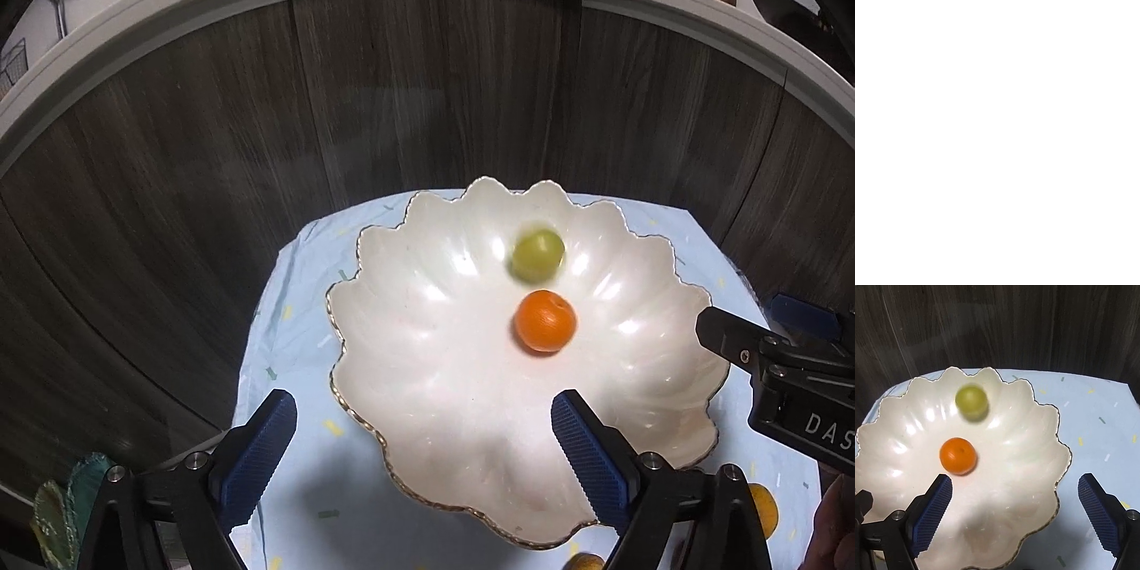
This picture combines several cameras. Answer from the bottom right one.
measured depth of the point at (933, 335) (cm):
39.6
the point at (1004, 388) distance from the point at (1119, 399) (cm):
22.0
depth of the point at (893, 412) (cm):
27.0
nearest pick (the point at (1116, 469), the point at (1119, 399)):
point at (1116, 469)
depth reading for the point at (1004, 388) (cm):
27.0
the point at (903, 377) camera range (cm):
43.7
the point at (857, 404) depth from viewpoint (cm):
41.6
